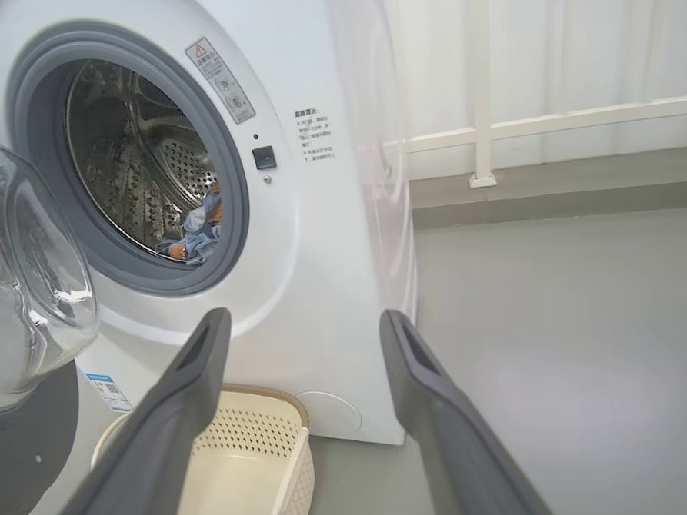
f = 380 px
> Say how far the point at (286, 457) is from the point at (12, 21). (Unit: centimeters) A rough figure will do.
Roughly 67 centimeters in a straight line.
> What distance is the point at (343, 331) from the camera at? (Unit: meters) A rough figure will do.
Looks like 0.47 meters.
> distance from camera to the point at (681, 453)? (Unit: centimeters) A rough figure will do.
Close to 52 centimeters.
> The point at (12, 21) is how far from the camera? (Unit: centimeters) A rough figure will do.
Roughly 37 centimeters from the viewpoint.
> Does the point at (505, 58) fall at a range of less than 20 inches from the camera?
no
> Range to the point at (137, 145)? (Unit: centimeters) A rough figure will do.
79 centimeters.
